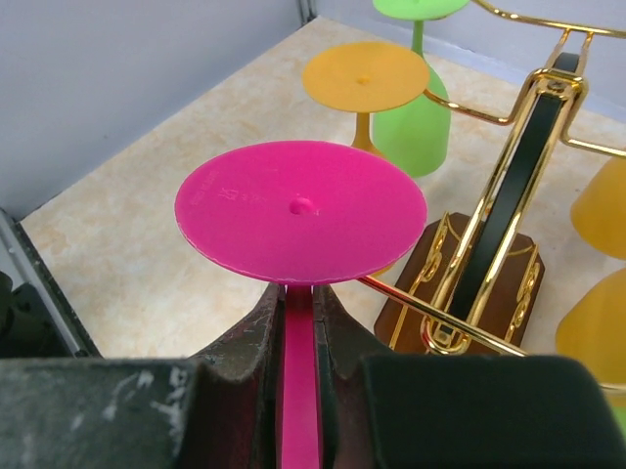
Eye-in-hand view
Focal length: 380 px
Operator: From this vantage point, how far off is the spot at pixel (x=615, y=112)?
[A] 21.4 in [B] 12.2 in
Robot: [A]
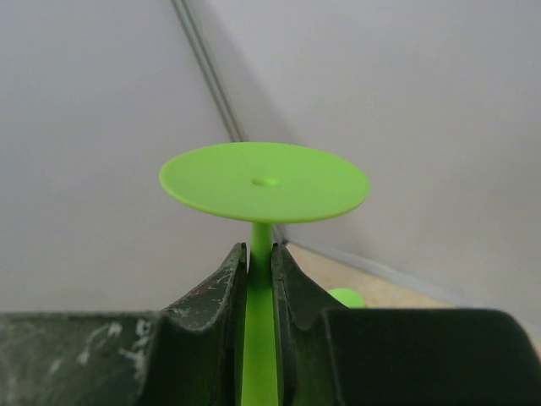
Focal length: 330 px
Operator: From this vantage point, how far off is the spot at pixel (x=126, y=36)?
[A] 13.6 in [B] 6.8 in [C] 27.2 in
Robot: [C]
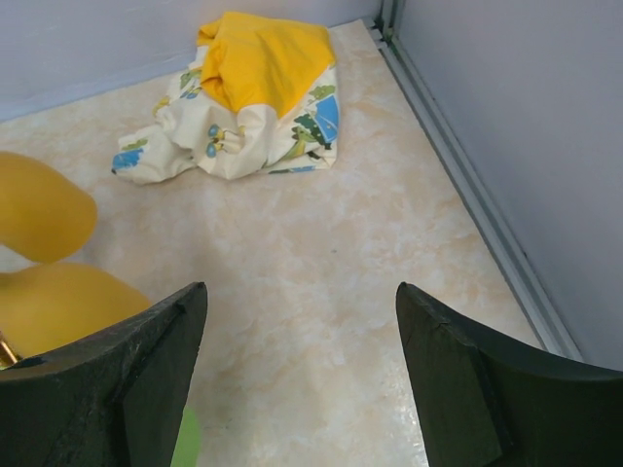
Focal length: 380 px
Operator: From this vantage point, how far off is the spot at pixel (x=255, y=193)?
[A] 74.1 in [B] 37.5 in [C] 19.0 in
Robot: [C]
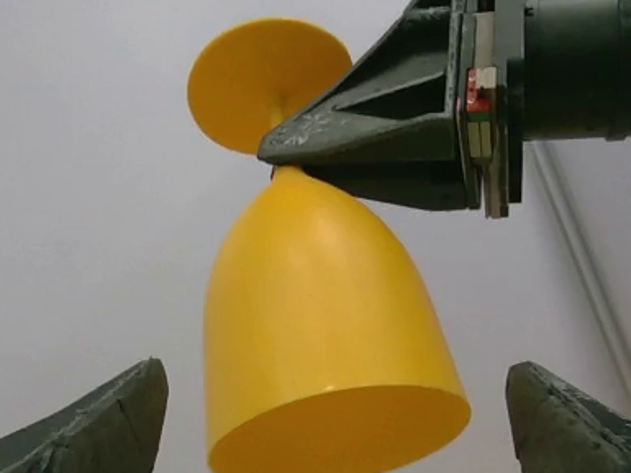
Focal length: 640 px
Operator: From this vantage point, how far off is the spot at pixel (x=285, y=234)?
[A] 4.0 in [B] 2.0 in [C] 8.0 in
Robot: [C]
